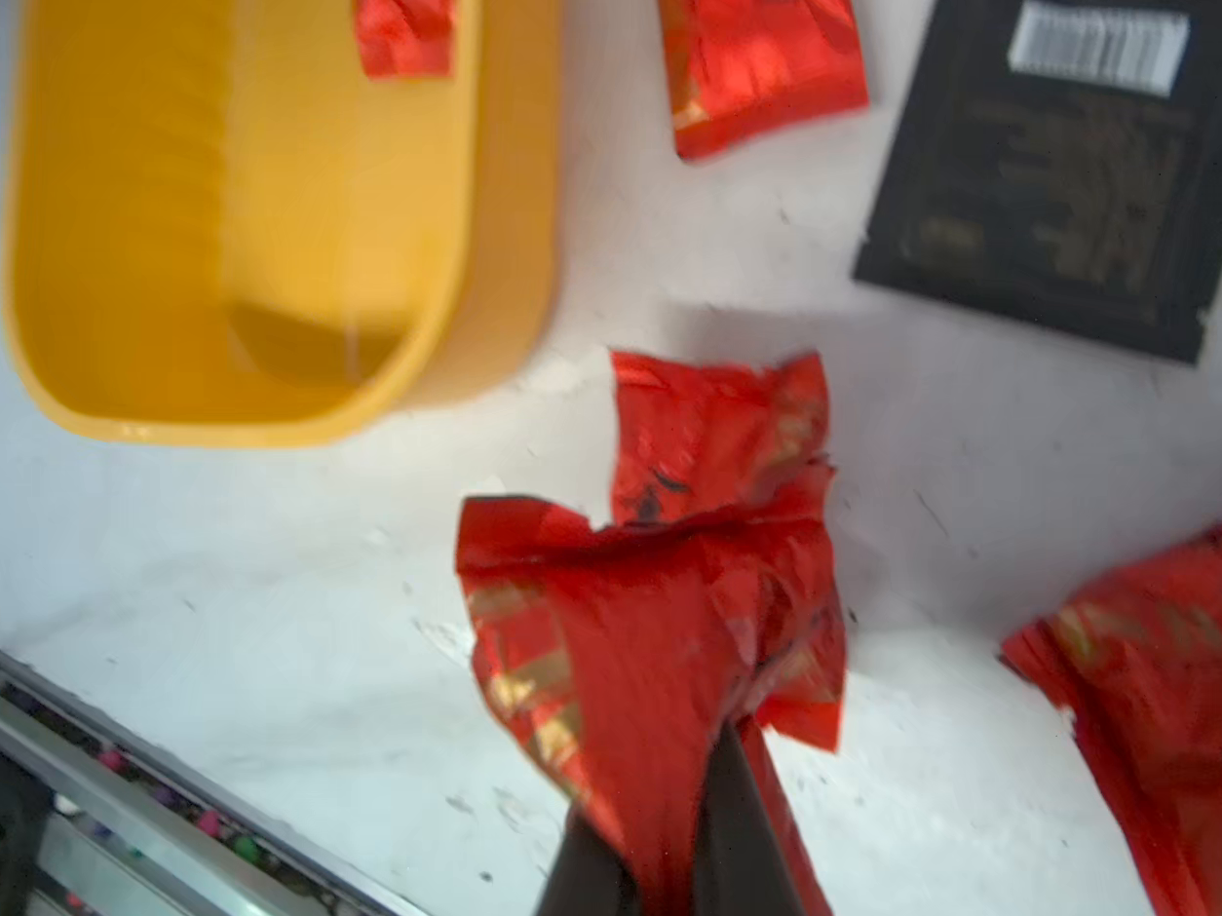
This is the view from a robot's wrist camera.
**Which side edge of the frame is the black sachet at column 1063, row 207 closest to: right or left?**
right

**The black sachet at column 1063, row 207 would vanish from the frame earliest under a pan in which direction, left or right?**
left

